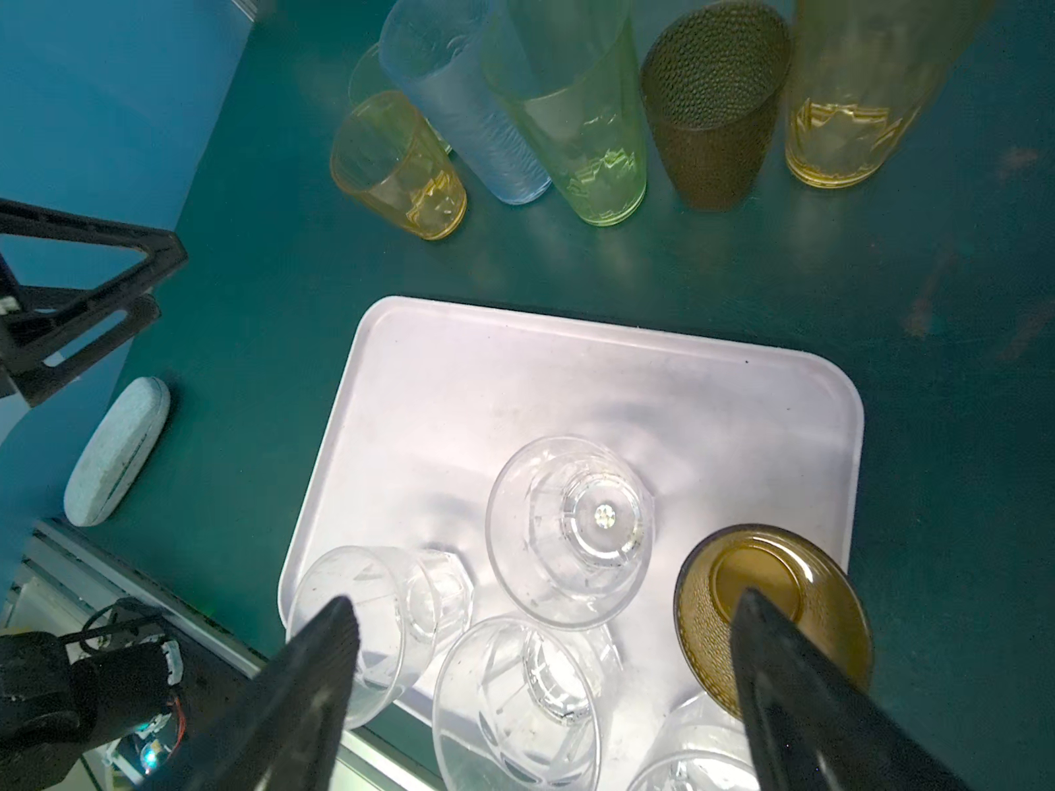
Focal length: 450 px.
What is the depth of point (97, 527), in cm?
49.8
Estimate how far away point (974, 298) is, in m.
0.250
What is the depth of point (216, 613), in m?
0.401
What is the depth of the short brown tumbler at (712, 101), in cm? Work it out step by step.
Real size ≈ 7.4 cm
Edge pixels: (641, 85), (776, 117)
Size in pixels = sqrt((776 - 641)^2 + (117 - 85)^2) = 139 px
Distance = focal length * real size / size in pixels = 450 * 7.4 / 139 = 24.0 cm
